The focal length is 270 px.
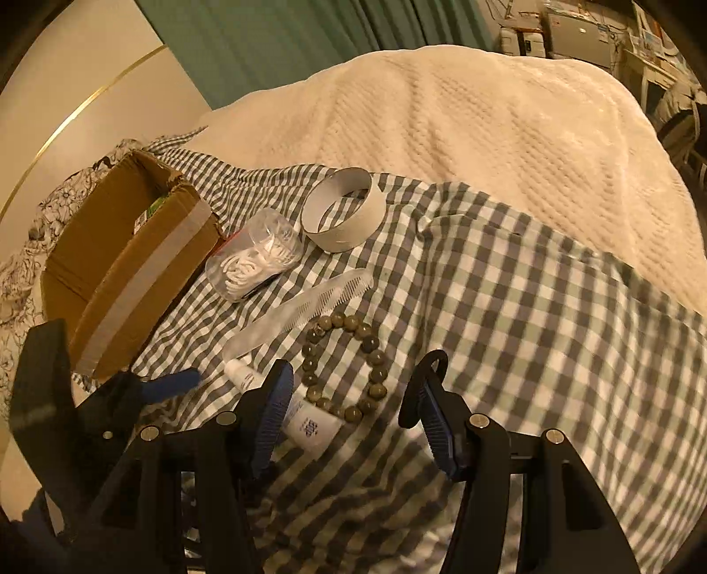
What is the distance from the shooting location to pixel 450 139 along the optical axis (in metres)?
0.236

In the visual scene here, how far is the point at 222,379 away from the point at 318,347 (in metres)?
0.100

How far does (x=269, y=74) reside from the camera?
106.4 cm

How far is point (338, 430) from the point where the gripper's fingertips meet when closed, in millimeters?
72

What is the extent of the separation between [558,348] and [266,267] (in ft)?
0.782

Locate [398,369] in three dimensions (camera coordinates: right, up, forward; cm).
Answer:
(3.1, -5.1, 18.2)

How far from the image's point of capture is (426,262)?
0.201 metres

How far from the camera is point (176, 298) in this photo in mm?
309

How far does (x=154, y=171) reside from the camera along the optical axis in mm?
281

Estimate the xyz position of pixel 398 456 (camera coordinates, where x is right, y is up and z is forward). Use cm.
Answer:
(2.8, -9.8, 14.4)

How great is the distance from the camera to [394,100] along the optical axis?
0.295 meters

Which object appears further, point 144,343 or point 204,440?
point 144,343

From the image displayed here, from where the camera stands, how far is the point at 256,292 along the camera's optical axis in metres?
0.271

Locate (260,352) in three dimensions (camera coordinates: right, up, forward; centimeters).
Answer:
(-8.2, -4.9, 22.8)

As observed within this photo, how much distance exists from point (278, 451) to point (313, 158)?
34.7 cm

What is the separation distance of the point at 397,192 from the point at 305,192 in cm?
10.9

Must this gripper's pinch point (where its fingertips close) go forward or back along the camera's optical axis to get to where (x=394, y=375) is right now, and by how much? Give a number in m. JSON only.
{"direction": "forward", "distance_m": 0.051}

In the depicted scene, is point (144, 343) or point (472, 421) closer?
point (472, 421)

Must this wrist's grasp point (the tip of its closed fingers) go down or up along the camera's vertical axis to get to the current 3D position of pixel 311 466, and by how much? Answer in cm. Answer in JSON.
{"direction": "down", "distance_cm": 8.0}

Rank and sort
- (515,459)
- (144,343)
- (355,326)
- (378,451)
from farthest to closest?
(144,343)
(355,326)
(378,451)
(515,459)

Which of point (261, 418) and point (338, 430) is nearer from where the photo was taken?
point (261, 418)

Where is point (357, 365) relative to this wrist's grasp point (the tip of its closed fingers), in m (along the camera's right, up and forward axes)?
(0.002, -0.013, 0.061)

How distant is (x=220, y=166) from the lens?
1.459 feet

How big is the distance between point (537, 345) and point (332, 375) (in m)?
0.139

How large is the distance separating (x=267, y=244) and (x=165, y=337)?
17.9 centimetres

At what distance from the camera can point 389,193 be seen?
0.801 ft

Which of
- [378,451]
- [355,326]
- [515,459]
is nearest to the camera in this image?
[515,459]
